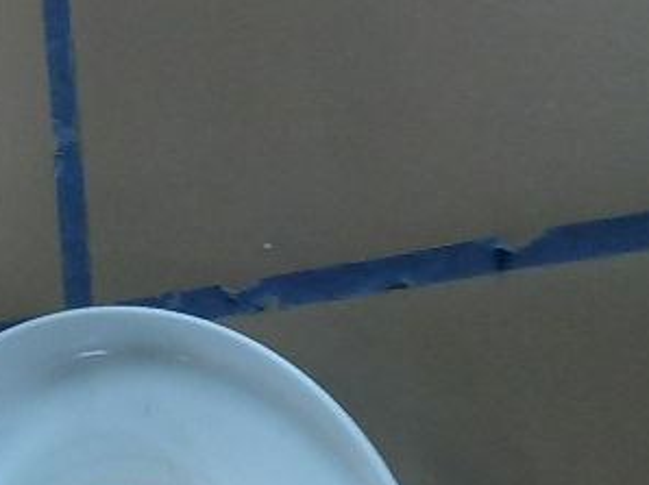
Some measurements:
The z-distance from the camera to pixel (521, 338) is 27cm.
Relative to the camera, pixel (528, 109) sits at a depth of 28cm.
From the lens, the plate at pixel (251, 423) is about 28cm away.
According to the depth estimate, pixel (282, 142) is 30cm from the camera.
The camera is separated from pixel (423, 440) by 27cm.
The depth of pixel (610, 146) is 27cm.
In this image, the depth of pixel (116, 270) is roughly 31cm.
